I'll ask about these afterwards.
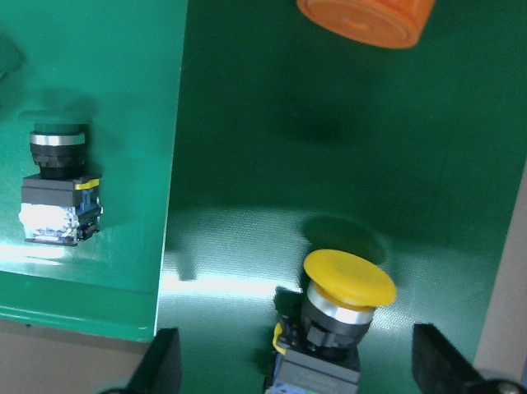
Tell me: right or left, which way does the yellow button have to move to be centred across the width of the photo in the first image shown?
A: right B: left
B

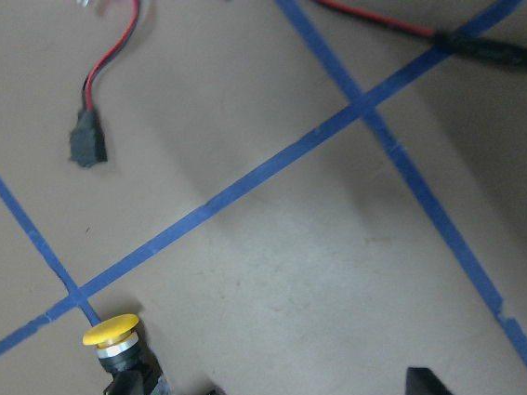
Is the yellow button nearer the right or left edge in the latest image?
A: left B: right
A

